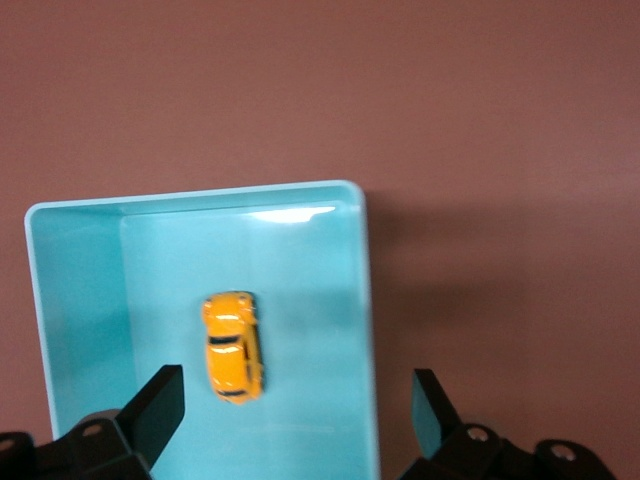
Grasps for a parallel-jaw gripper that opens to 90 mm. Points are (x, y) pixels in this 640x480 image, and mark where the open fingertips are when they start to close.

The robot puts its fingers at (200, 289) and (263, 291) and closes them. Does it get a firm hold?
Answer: No

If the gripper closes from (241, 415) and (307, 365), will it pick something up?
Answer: No

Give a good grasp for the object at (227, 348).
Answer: [[204, 349], [268, 339]]

